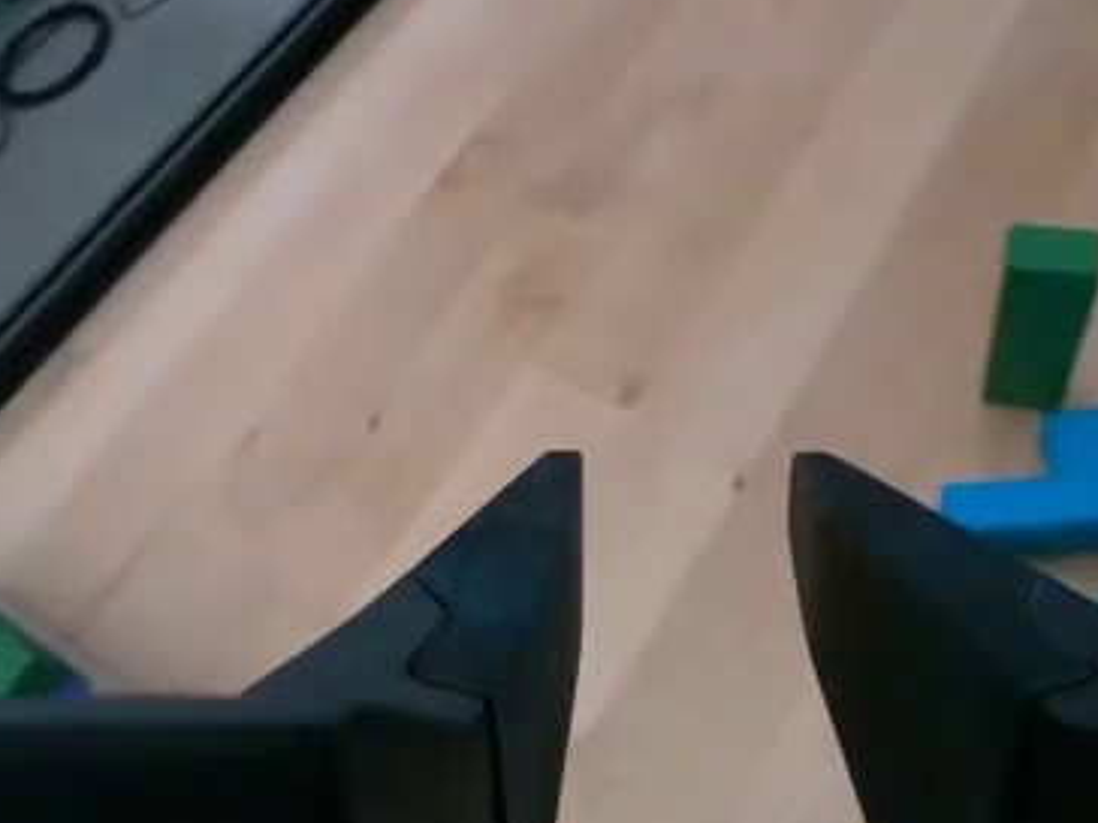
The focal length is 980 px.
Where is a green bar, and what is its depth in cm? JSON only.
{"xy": [1051, 269], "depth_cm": 24.7}
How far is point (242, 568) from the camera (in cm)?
34.9
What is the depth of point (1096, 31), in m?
0.377
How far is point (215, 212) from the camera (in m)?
0.457
